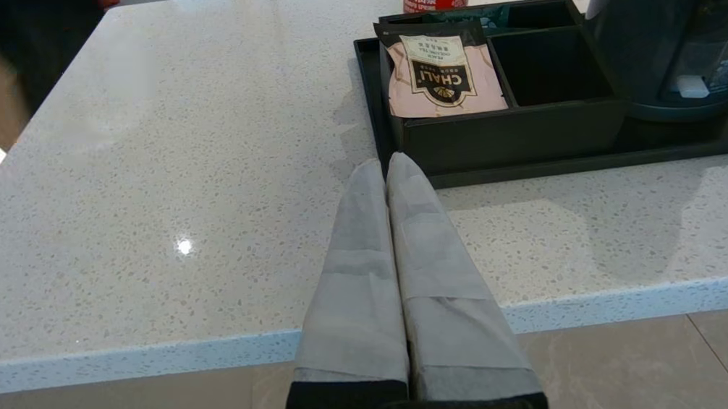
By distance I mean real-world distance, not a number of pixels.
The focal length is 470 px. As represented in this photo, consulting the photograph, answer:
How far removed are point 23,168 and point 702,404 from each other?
1.347 metres

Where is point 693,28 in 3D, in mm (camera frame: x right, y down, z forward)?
(239, -129, 354)

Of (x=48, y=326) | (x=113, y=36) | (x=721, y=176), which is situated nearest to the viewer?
(x=48, y=326)

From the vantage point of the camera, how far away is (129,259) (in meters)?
0.347

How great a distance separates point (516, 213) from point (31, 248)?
378 millimetres

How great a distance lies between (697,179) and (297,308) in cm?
32.1

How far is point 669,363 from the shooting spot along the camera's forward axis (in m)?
1.155

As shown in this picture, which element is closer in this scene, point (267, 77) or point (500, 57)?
point (500, 57)

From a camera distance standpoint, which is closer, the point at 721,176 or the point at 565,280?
the point at 565,280

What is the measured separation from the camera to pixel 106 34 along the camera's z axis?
2.073ft

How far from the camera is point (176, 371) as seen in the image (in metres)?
0.313

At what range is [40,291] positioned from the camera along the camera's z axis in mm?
330

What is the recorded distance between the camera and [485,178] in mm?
376

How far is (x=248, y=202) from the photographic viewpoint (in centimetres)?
38.2

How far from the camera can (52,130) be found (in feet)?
1.541

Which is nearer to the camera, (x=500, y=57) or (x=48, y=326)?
(x=48, y=326)

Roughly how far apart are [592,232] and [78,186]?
0.424 m

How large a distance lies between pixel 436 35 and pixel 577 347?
1.058m

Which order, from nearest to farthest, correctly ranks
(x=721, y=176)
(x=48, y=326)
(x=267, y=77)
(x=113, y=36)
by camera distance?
(x=48, y=326) < (x=721, y=176) < (x=267, y=77) < (x=113, y=36)

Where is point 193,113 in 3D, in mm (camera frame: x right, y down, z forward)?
(-178, -94, 478)

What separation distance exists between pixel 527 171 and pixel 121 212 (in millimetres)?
332

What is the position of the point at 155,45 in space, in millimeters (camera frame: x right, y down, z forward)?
(-272, -207, 597)

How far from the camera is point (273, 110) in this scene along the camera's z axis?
0.475 m
